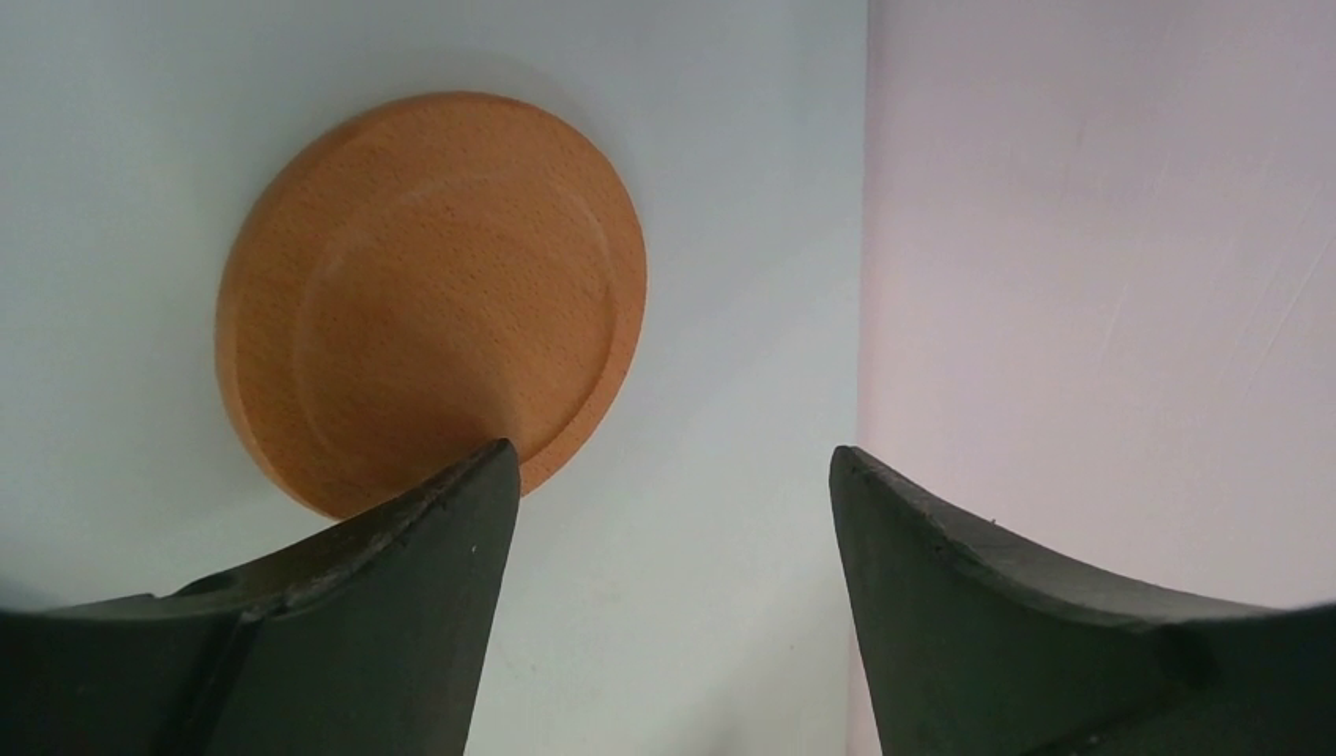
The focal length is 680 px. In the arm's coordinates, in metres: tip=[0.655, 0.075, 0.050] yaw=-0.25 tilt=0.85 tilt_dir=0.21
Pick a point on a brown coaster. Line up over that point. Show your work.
Brown coaster: at (434, 295)
Where the gripper would land: (580, 410)
Error right in the image: about -0.031 m
Error up in the image: about 0.041 m
Image right, in the arm's axes = (cos(yaw), sin(yaw)) = (cos(-0.25), sin(-0.25)) = (0.969, -0.247)
Image up, in the arm's axes = (-sin(yaw), cos(yaw)) = (0.247, 0.969)
Move = error right * image right + error up * image up = -0.031 * (0.969, -0.247) + 0.041 * (0.247, 0.969) = (-0.020, 0.047) m
New position = tip + move = (0.655, 0.075) + (-0.020, 0.047) = (0.635, 0.122) m
Distance to move = sqrt((-0.020)^2 + 0.047^2) = 0.051 m
Lined up before the move (within 0.02 m)? 0.051 >= 0.02, so no
